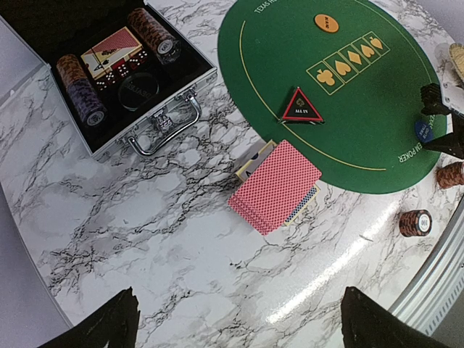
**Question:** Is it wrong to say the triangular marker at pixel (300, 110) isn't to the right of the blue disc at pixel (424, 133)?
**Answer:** no

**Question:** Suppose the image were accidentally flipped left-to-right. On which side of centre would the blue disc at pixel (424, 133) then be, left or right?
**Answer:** left

